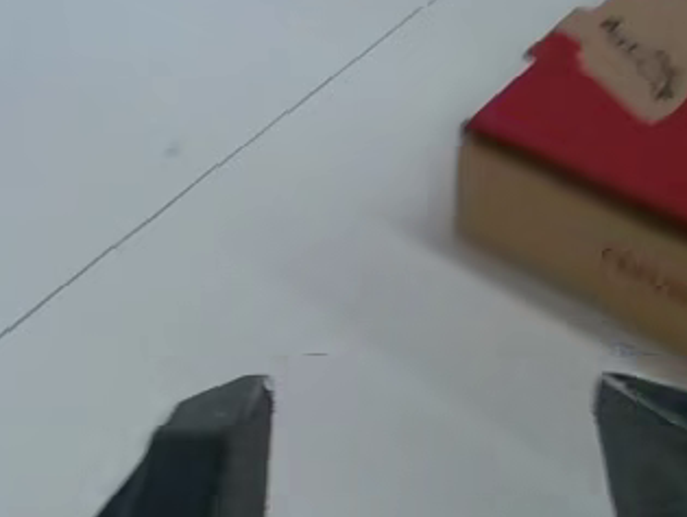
Input: Tell me: the surface at (x=29, y=382) or the surface at (x=356, y=219), which is nearer the camera?
Output: surface at (x=29, y=382)
Input: Please determine how far apart the surface at (x=195, y=201) and the surface at (x=646, y=293) are. In centimetres, please. Leave out the unit.
Output: 14.3
Input: Compute the norm of the vector from the surface at (x=64, y=361) to the surface at (x=29, y=382). In centimetres, please. Leave out the unit.
Output: 1.1
Input: From where the camera sits, does the surface at (x=646, y=293) lie nearer than the surface at (x=195, y=201)?
Output: yes
Input: The surface at (x=64, y=361) is how far from the camera in centimetres? Leave out the unit.
Output: 24.0
Input: Could you estimate how far the surface at (x=496, y=169) is from the camera in centimetres? Leave out the unit.
Output: 22.6
Input: Tell me the distance between the camera and the surface at (x=579, y=20). In centimetres, please. Leave out the unit.
Output: 25.4
Input: Distance, the surface at (x=356, y=219) to the surface at (x=496, y=169) in centimetres? Leave out the unit.
Output: 5.9
